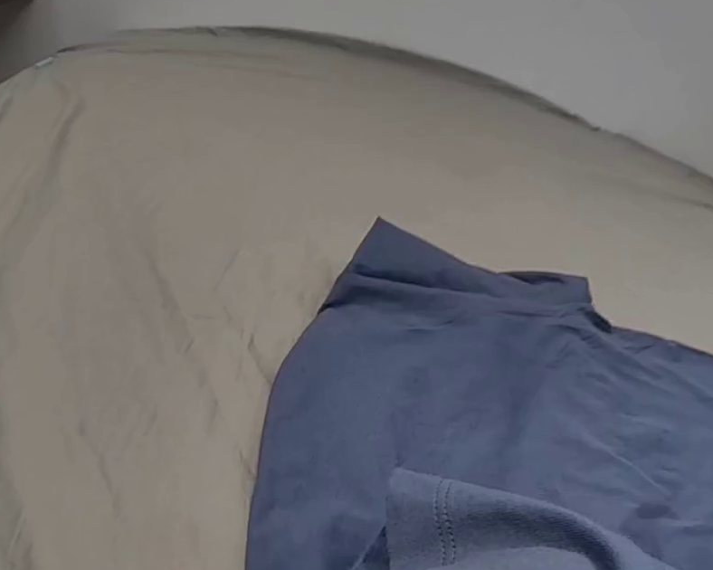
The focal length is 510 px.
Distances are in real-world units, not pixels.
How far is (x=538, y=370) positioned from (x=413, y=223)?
214 mm

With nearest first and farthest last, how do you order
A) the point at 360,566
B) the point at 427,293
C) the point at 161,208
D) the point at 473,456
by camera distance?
the point at 360,566 < the point at 473,456 < the point at 427,293 < the point at 161,208

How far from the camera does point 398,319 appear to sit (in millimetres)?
322

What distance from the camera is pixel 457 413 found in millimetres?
272

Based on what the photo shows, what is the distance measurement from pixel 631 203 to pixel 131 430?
2.381 feet

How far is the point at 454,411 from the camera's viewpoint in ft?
0.896

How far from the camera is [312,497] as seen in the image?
21.9cm

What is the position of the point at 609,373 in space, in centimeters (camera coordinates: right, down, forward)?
(17.6, 5.8, 32.7)

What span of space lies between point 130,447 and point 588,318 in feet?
1.046

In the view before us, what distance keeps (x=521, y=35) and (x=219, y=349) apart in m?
1.096

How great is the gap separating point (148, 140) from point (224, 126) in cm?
9.6

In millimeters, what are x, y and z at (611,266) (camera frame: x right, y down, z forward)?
(265, -29, 506)

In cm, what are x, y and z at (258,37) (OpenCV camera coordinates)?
(-25.7, -55.8, 112.2)

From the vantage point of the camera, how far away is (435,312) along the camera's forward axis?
12.91 inches

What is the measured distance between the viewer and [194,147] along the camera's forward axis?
552mm

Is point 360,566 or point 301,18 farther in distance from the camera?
point 301,18

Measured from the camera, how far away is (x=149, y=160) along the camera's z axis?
1.687ft

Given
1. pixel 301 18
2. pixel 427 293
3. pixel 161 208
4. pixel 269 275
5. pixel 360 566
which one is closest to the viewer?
pixel 360 566

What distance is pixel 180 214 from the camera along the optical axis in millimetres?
431

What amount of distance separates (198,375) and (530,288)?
0.771 ft

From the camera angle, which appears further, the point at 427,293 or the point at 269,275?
the point at 269,275

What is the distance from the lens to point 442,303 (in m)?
0.332
